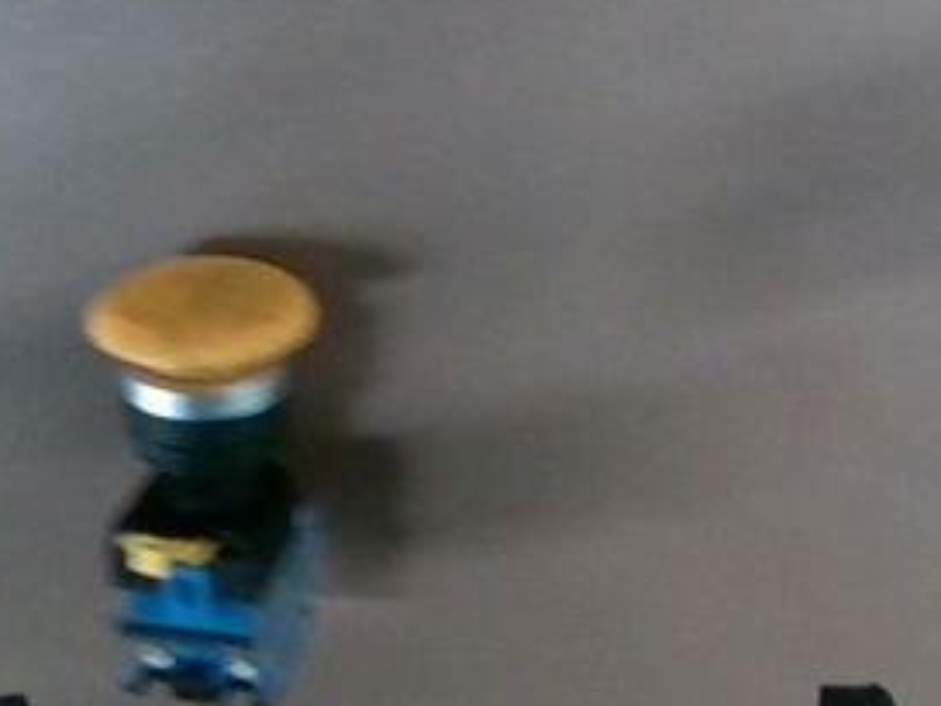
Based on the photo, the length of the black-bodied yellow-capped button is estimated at 4.0 cm.
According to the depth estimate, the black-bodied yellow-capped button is 23.3 cm from the camera.
